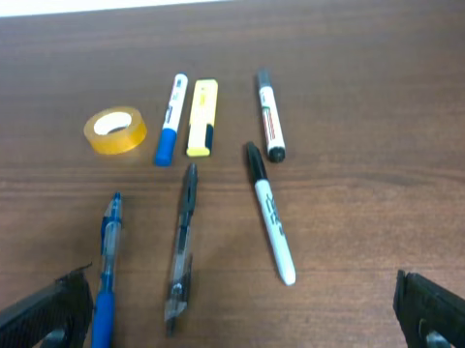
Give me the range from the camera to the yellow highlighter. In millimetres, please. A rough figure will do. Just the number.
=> 351
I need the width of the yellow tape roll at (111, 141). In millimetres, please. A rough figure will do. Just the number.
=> 53
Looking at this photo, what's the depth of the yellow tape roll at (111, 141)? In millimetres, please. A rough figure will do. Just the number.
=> 303
